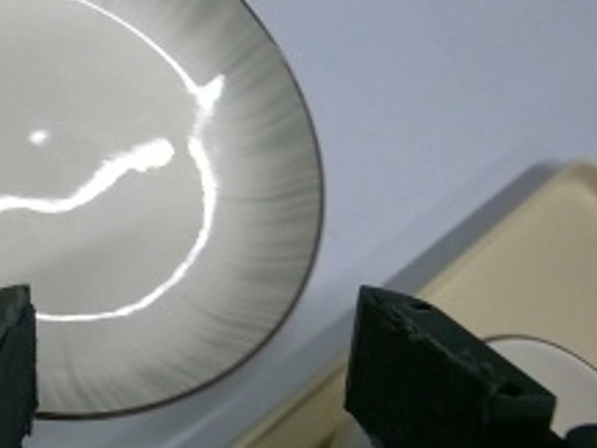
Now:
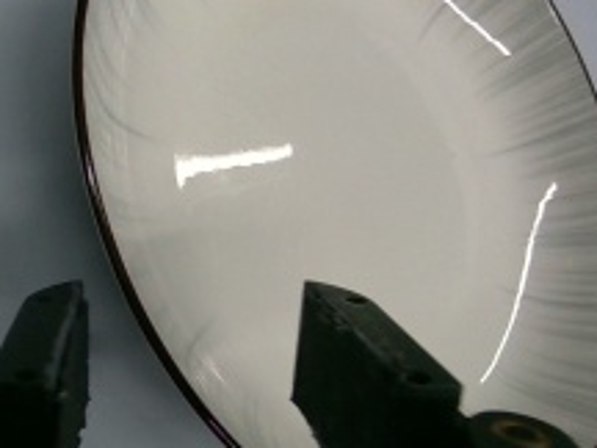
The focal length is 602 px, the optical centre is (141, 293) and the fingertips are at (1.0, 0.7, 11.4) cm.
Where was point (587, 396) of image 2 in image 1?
[292, 267]
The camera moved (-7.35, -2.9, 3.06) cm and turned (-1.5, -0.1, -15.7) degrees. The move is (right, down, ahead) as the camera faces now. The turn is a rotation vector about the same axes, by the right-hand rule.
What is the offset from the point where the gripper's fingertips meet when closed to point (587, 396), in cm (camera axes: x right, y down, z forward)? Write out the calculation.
Same point in image 1: (292, 267)
Lens distortion: small
Without the rotation = (292, 267) rotated by (1.5, 0.1, 15.7) degrees = (297, 293)
Shift in x = 297 - 587 = -290 px
Pixels from centre = 297 - 141 = 156 px
Depth = (focal length × move right - pixels from centre × move ahead) / shift = (602 × (-7.35) - 156 × 3.06) / (-290) = (-4424.7 - 477.36) / (-290) = -4902.06 / (-290) = 16.9 cm
Right of the camera ≈ 12.7 cm
Down from the camera ≈ 2.9 cm
From the fingertips = (right, down, depth) - fingertips = (12.7, 2.9, 16.9) - (1.0, 0.7, 11.4) = (11.7, 2.2, 5.5) cm
Would the fingertips close on that exact spot? no
